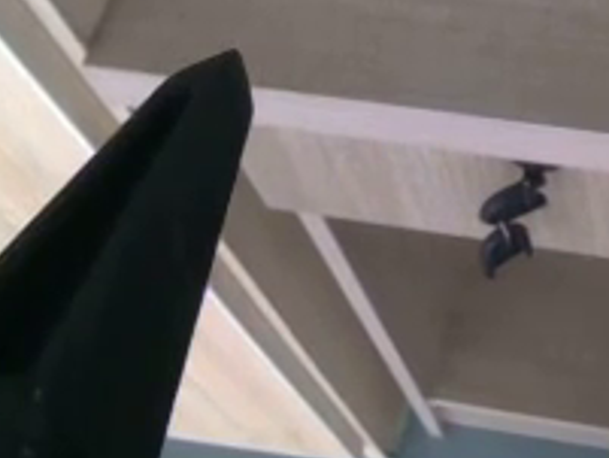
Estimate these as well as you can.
From where the camera stands, is pixel (252, 43) or pixel (386, 180) closer?

pixel (252, 43)

In this picture, how far from the camera is pixel (349, 138)? [mm]

~365 mm

Given 480 mm, is pixel (301, 353) nearer the camera than that?

nope

Please report the distance between the lens and pixel (19, 420). [mm]

~86 mm

Tell me how far into the scene pixel (113, 34) sits, measured from the camera. [mm]

~347 mm

How far away does pixel (577, 247) sit from the point where this was shot? [mm]

~396 mm

How far is pixel (19, 420) to pixel (386, 180)? [mm]

~309 mm

